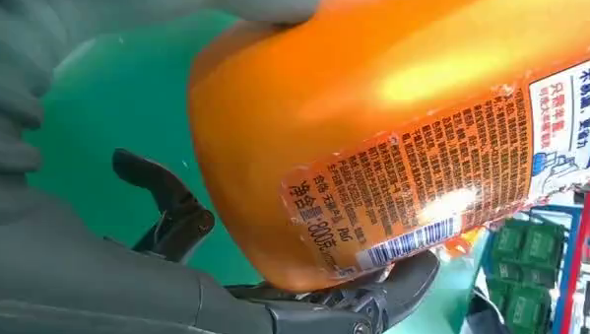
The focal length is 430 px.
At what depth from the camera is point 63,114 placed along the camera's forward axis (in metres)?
0.229

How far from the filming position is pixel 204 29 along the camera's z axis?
29.4 cm

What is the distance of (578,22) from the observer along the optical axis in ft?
0.319

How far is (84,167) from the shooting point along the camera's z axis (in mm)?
239

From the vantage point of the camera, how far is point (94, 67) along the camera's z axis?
0.788 ft

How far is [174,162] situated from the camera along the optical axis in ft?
0.924

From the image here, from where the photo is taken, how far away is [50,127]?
0.225 meters

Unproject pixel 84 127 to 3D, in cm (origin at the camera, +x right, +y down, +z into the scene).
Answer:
(-11.1, -2.0, 23.8)

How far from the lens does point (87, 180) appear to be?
0.241 m

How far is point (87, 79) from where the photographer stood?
238mm
